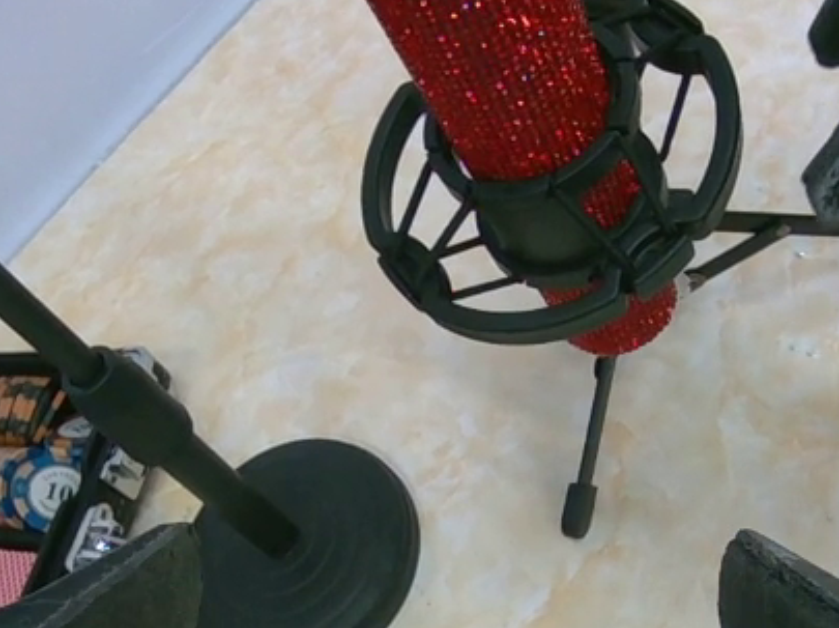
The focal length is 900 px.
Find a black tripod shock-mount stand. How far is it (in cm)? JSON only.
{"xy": [554, 249], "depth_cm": 20.4}
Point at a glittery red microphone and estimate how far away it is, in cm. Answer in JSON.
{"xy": [475, 1], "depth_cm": 16.5}
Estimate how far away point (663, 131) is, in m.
0.456
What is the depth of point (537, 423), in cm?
39.2
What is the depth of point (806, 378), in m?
0.361
